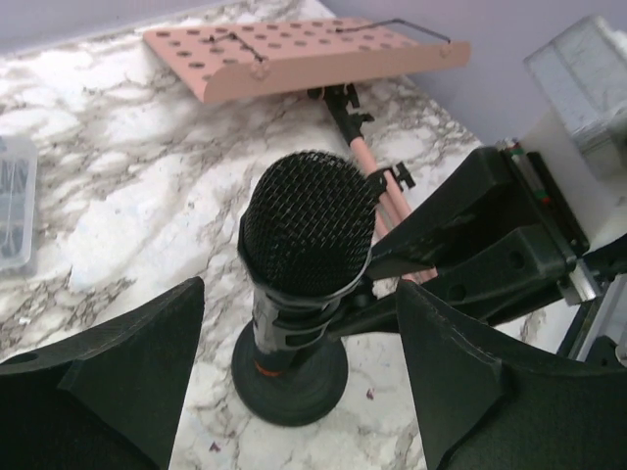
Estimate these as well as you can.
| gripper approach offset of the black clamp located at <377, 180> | 27.0 cm |
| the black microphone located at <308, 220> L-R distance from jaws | Right 0.4 cm |
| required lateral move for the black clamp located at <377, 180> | Right |
